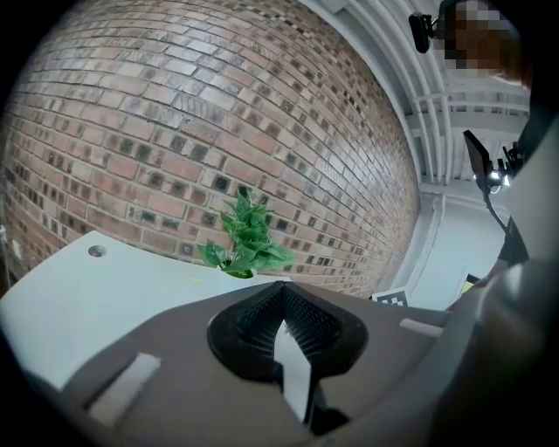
Q1. ok so the point at column 363, row 231 and the point at column 293, row 106, which one is further away from the camera in this shot
A1. The point at column 363, row 231

Q2. Where in the image can you see a potted green plant? If it isn't there, say "None".
A2. column 245, row 240

Q3. So how far is the point at column 203, row 180 from the point at column 398, row 216 (cm)?
A3. Approximately 182.0 cm

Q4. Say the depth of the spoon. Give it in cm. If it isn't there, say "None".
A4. None

